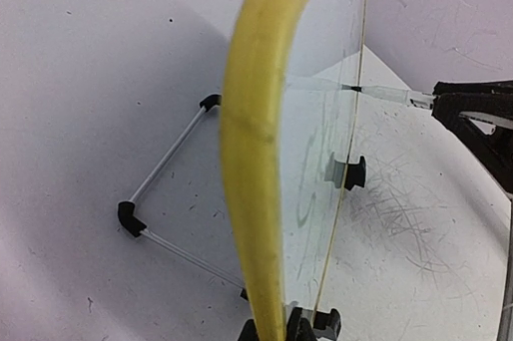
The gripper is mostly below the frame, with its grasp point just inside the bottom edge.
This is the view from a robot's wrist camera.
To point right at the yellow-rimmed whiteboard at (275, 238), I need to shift 0.1 centimetres left and 5.2 centimetres up.
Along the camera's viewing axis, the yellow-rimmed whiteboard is 5.4 centimetres out.
